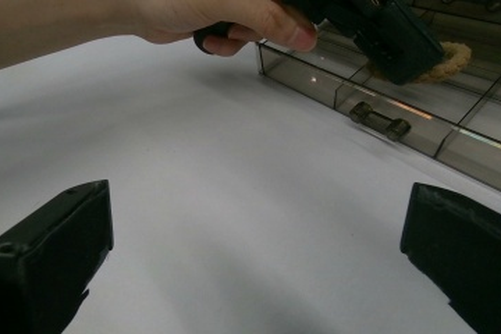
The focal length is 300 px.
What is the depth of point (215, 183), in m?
0.200
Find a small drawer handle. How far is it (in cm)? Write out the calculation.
Pixel: (391, 128)
Endpoints: (352, 109), (405, 133)
Span in pixels = √((405 − 352)² + (133 − 109)²) = 58 px
True span ≈ 3.4 cm
Depth = focal length × true span ÷ span in pixels = 300 × 3.4 ÷ 58 = 17.6 cm
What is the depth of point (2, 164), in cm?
25.8
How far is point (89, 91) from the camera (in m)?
0.302
